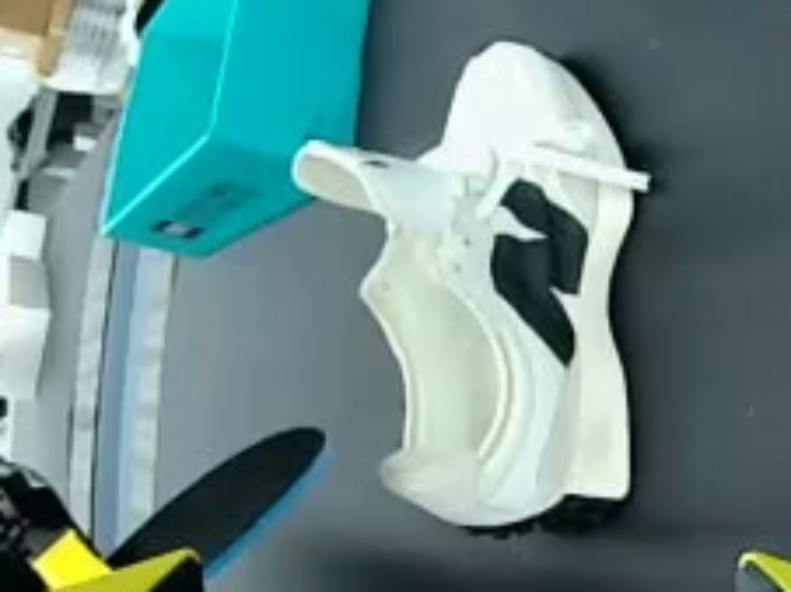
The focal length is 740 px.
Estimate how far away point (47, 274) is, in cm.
198.9
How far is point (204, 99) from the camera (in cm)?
90.3
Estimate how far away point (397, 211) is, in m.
0.330
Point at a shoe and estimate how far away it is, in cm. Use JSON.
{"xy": [505, 225], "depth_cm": 37.4}
